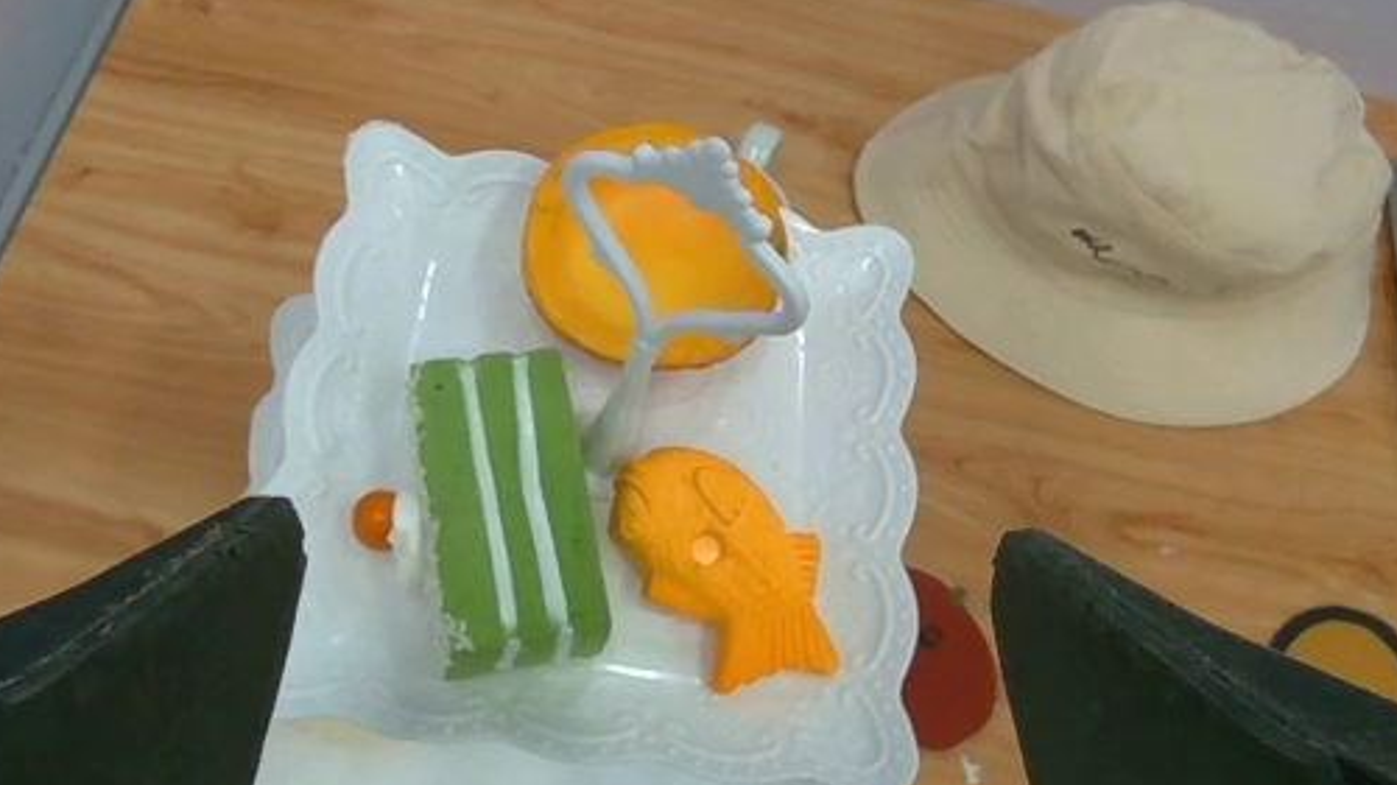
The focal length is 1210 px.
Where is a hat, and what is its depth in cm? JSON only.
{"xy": [1127, 188], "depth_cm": 55.9}
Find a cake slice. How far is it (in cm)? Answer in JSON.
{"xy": [509, 515], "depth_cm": 24.5}
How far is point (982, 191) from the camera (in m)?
0.62
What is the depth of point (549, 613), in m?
0.24
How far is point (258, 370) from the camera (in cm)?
55.8
